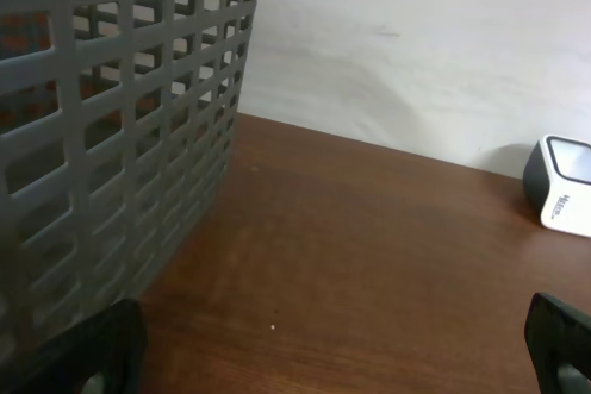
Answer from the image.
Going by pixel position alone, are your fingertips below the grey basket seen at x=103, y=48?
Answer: Yep.
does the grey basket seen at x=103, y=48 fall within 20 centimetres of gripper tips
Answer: Yep.
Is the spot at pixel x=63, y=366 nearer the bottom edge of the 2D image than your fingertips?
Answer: Yep.
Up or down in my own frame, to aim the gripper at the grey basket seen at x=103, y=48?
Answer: Up.
